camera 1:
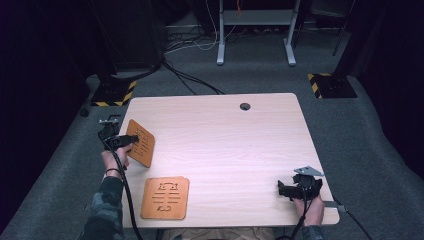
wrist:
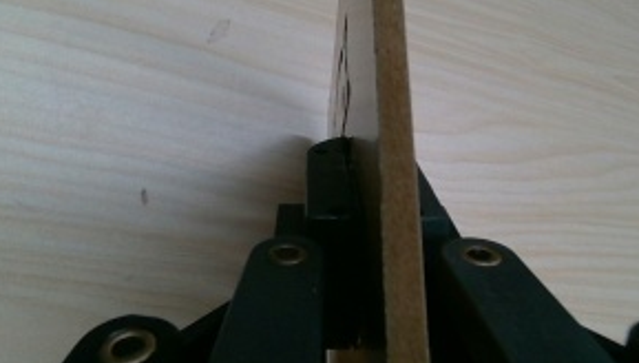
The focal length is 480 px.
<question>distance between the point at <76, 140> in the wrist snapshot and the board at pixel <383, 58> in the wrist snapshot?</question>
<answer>138 mm</answer>
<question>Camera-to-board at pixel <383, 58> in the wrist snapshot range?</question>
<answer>72 mm</answer>
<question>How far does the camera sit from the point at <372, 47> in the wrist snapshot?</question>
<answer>74 mm</answer>
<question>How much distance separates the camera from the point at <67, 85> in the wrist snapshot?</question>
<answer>175 mm</answer>
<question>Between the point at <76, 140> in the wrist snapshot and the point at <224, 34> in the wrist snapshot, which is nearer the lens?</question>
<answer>the point at <76, 140> in the wrist snapshot</answer>
